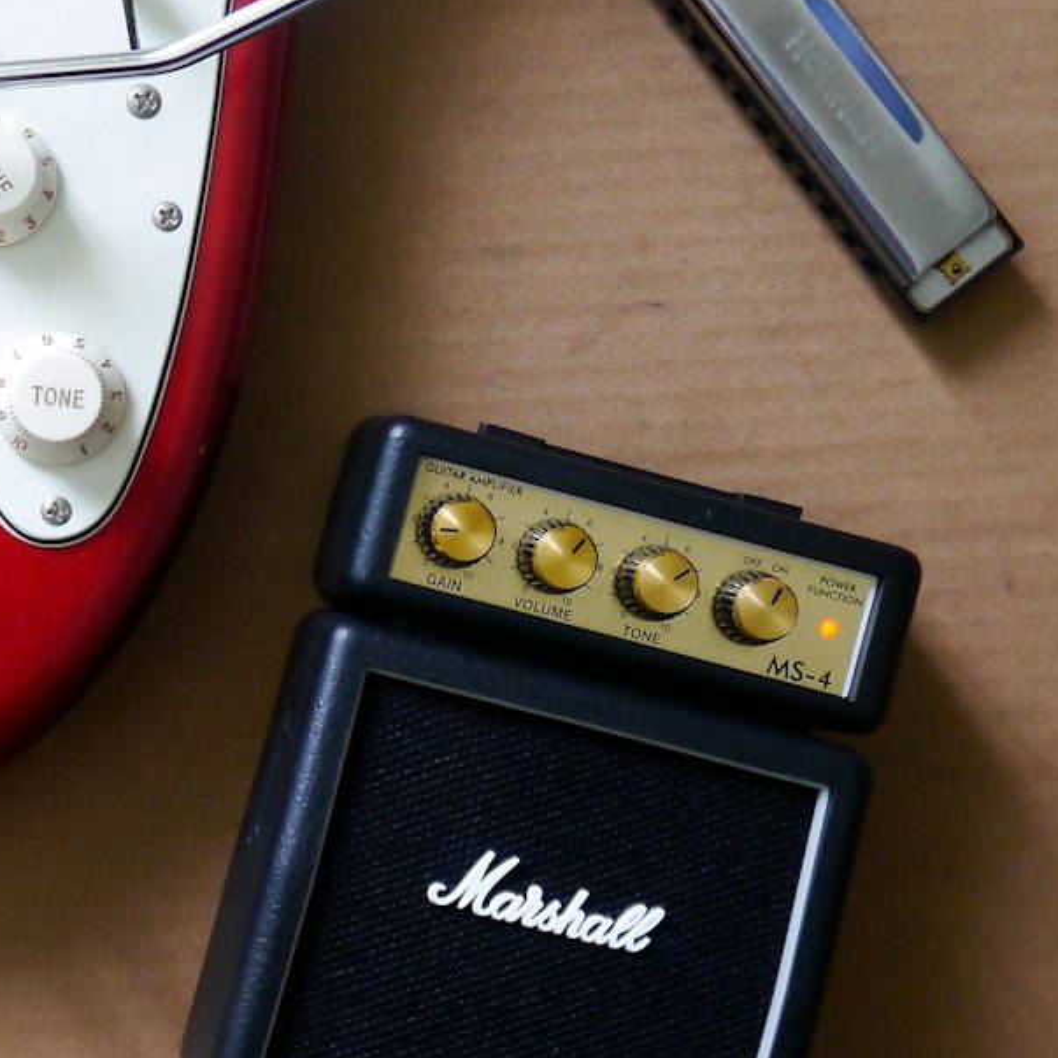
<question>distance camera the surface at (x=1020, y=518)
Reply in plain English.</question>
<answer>The z-distance from the camera to the surface at (x=1020, y=518) is 634 millimeters.</answer>
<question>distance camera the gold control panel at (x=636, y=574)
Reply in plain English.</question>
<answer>The z-distance from the camera to the gold control panel at (x=636, y=574) is 535 millimeters.</answer>
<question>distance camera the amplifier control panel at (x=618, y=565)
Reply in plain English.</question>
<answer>The z-distance from the camera to the amplifier control panel at (x=618, y=565) is 537 millimeters.</answer>
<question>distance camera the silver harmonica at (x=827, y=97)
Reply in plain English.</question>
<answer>The z-distance from the camera to the silver harmonica at (x=827, y=97) is 621 millimeters.</answer>
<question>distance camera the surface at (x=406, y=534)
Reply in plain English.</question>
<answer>The z-distance from the camera to the surface at (x=406, y=534) is 531 millimeters.</answer>
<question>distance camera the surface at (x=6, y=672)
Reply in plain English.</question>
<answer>The z-distance from the camera to the surface at (x=6, y=672) is 558 millimeters.</answer>
